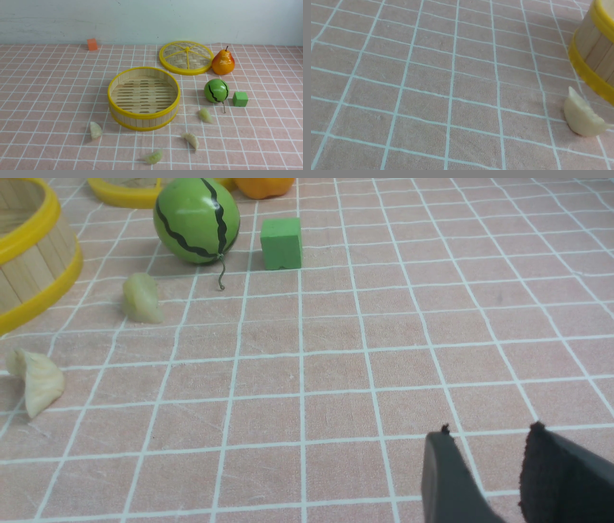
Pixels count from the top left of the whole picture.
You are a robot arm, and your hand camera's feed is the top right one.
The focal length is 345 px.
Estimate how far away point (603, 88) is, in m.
0.38
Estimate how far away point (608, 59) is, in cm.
36.4
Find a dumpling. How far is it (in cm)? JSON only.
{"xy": [583, 116], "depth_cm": 32.7}
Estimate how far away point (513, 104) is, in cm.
34.9
